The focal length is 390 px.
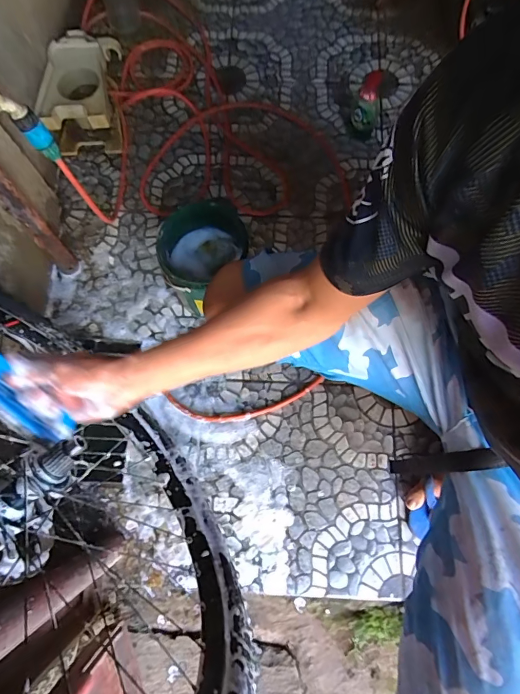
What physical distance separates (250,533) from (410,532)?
0.304 metres

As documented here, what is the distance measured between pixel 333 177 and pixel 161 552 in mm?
909

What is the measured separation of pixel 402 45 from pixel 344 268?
3.377 ft

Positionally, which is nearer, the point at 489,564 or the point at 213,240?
the point at 489,564

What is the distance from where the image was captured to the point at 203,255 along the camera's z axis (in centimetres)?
81.1

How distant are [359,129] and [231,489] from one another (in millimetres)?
872

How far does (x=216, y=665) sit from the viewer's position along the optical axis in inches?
18.21

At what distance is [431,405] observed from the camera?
525 millimetres

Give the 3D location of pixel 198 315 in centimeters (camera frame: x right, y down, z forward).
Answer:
(-13.6, -7.0, 86.6)

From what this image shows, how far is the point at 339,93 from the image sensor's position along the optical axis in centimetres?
100.0

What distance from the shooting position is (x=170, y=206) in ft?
3.118

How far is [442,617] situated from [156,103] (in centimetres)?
119.1

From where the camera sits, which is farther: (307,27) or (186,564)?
(307,27)

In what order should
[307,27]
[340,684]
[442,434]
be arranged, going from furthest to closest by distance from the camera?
[307,27]
[340,684]
[442,434]

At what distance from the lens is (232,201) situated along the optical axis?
93.0 centimetres

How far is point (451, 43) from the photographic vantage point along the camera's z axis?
103.9 centimetres

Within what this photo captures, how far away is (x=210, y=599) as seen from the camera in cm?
55.2

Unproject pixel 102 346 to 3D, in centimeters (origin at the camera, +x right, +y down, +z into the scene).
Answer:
(-34.3, -0.2, 85.7)

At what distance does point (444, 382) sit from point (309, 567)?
1.484 feet

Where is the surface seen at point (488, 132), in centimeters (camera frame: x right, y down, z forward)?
(12.6, -11.8, 21.6)

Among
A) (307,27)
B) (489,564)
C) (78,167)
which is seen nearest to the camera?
(489,564)

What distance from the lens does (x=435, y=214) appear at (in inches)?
10.40

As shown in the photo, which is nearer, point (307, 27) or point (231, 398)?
point (231, 398)
